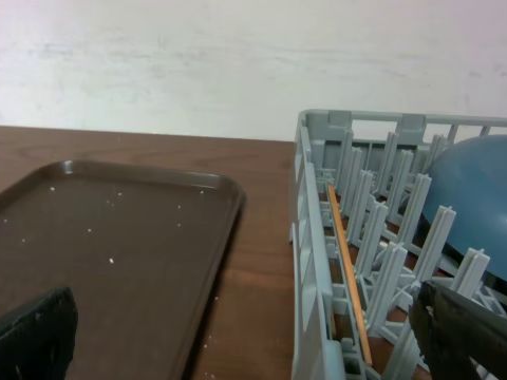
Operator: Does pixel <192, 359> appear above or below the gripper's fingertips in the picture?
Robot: Below
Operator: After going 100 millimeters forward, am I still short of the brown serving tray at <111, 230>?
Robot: Yes
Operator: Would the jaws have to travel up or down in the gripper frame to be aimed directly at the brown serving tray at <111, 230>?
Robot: Down
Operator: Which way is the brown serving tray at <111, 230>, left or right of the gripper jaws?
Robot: Left
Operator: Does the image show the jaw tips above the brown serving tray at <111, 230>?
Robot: No
